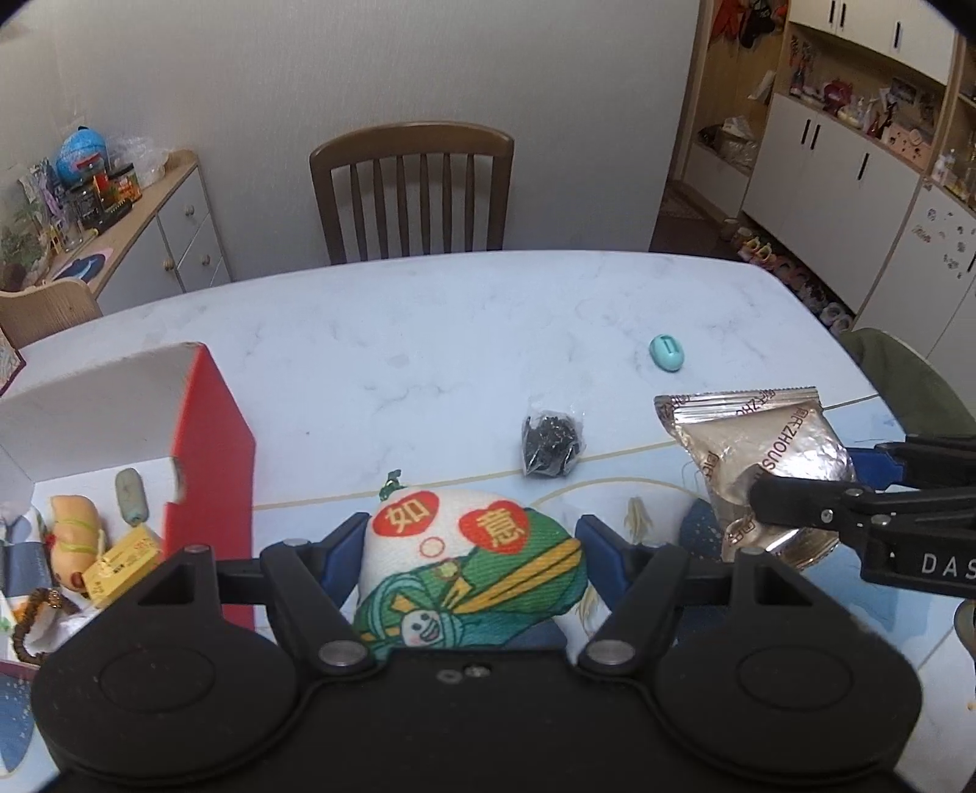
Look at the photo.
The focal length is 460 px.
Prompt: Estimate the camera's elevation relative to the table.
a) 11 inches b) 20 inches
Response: a

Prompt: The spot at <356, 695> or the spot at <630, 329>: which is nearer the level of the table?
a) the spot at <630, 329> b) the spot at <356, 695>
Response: a

